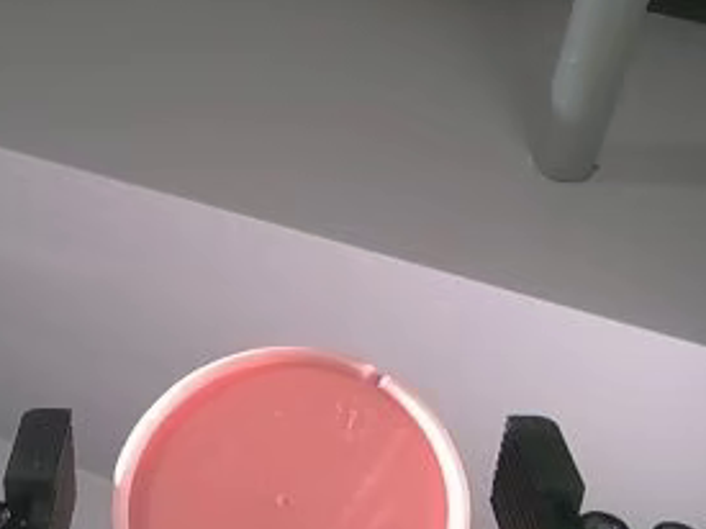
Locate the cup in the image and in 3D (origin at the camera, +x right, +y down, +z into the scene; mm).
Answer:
(283, 514), at (-10, 36, 145)

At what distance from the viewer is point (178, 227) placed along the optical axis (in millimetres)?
785

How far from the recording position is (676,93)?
88.3cm

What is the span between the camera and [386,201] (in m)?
0.773

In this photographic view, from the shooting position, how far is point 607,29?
2.359 feet

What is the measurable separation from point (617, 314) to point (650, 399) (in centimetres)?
8.2

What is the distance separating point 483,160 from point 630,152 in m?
0.115

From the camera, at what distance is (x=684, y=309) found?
0.719 metres

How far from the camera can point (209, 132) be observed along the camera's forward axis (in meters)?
0.813

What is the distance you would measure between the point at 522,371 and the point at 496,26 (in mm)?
330

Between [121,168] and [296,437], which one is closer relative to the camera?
[296,437]

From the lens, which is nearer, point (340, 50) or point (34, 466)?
point (34, 466)

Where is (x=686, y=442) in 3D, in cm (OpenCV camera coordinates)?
(24.4, 13.3, 77.9)

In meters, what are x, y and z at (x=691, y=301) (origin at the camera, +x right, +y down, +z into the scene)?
(0.229, 0.026, 0.725)

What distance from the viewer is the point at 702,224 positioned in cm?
77.8

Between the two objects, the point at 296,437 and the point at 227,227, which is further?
the point at 227,227

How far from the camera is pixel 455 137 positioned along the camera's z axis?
2.718 ft

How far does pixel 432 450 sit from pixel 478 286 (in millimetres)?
575
